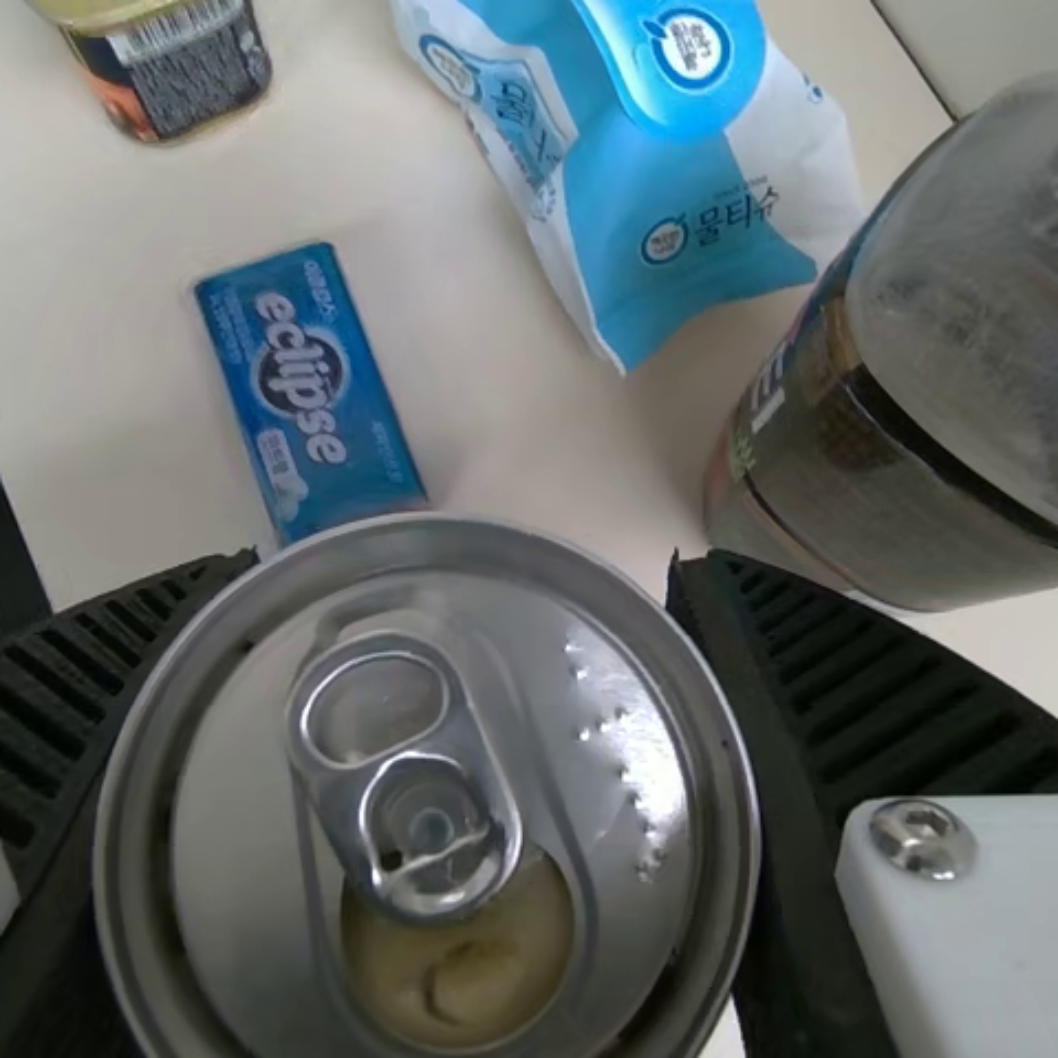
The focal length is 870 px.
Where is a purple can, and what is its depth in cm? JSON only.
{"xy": [433, 794], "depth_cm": 7.5}
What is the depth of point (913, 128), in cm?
26.8
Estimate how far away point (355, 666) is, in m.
0.079
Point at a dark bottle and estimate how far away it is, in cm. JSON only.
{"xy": [973, 353], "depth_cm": 11.8}
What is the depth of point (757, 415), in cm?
16.9
